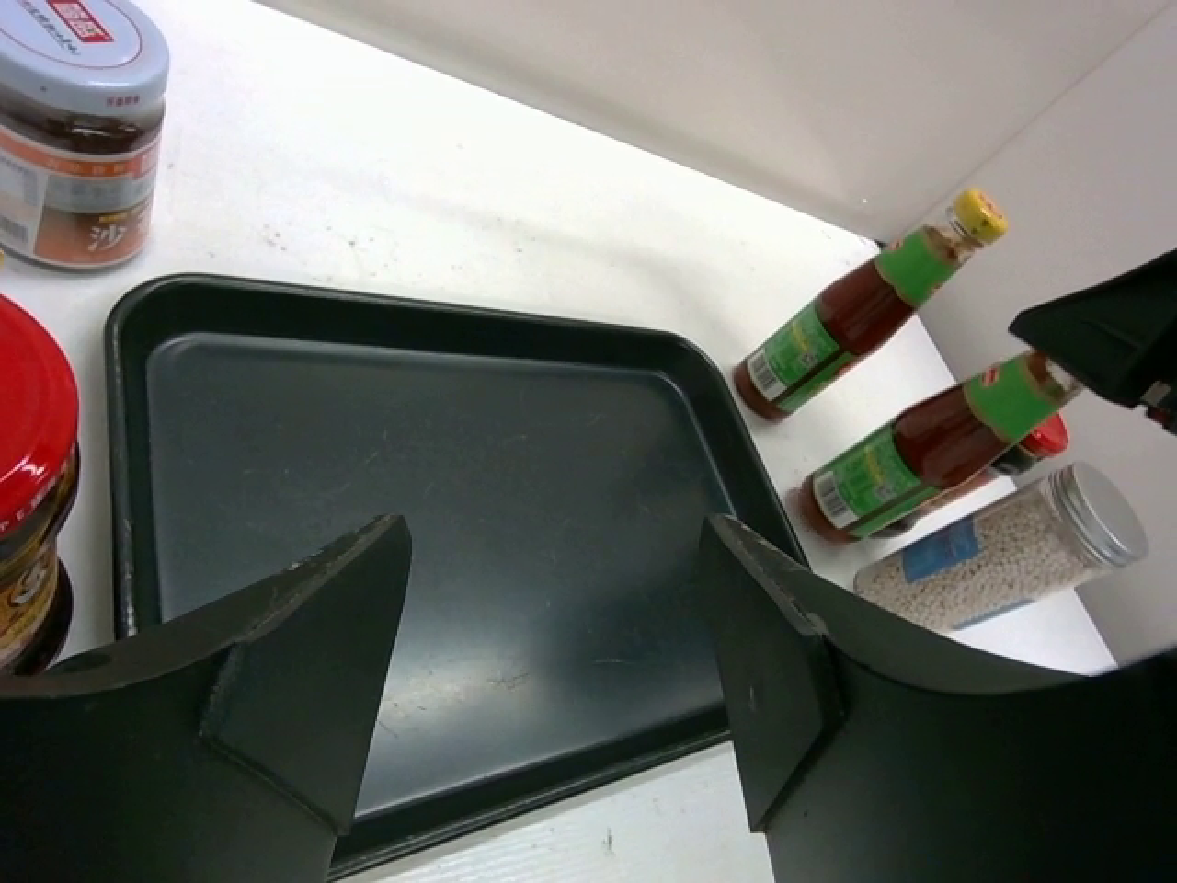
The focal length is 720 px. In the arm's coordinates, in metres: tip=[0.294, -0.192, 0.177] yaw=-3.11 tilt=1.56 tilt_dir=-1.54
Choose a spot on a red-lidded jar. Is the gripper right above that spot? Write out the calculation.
Red-lidded jar: pixel (39, 390)
Spot straight below the gripper: (326, 738)
Offset right in the picture ≈ -0.099 m
Offset up in the picture ≈ 0.014 m
Picture right, in the arm's axes = (cos(yaw), sin(yaw)) = (cos(-3.11), sin(-3.11)) = (-1.000, -0.032)
Picture up, in the arm's axes = (-sin(yaw), cos(yaw)) = (0.032, -1.000)
Move = offset right · picture right + offset up · picture up = -0.099 · (-1.000, -0.032) + 0.014 · (0.032, -1.000) = (0.099, -0.011) m
New position = tip + move = (0.294, -0.192) + (0.099, -0.011) = (0.393, -0.203) m
Distance to move = √(0.099² + (-0.011)²) = 0.100 m
Lined up (within 0.02 m)? 0.100 ≥ 0.02, so no
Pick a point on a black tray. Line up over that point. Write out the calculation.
Black tray: pixel (554, 455)
Spot straight below the gripper: (326, 738)
Offset right in the picture ≈ 0.087 m
Offset up in the picture ≈ 0.162 m
Picture right, in the arm's axes = (cos(yaw), sin(yaw)) = (cos(-3.11), sin(-3.11)) = (-1.000, -0.032)
Picture up, in the arm's axes = (-sin(yaw), cos(yaw)) = (0.032, -1.000)
Move = offset right · picture right + offset up · picture up = 0.087 · (-1.000, -0.032) + 0.162 · (0.032, -1.000) = (-0.082, -0.165) m
New position = tip + move = (0.294, -0.192) + (-0.082, -0.165) = (0.212, -0.357) m
Distance to move = √((-0.082)² + (-0.165)²) = 0.184 m
Lined up before the move (within 0.02 m)? 0.184 ≥ 0.02, so no
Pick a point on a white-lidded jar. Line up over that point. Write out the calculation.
White-lidded jar: pixel (1069, 528)
Spot straight below the gripper: (326, 738)
Offset right in the picture ≈ 0.317 m
Offset up in the picture ≈ 0.118 m
Picture right, in the arm's axes = (cos(yaw), sin(yaw)) = (cos(-3.11), sin(-3.11)) = (-1.000, -0.032)
Picture up, in the arm's axes = (-sin(yaw), cos(yaw)) = (0.032, -1.000)
Move = offset right · picture right + offset up · picture up = 0.317 · (-1.000, -0.032) + 0.118 · (0.032, -1.000) = (-0.313, -0.128) m
New position = tip + move = (0.294, -0.192) + (-0.313, -0.128) = (-0.019, -0.320) m
Distance to move = √((-0.313)² + (-0.128)²) = 0.338 m
Lined up before the move (within 0.02 m)? 0.338 ≥ 0.02, so no
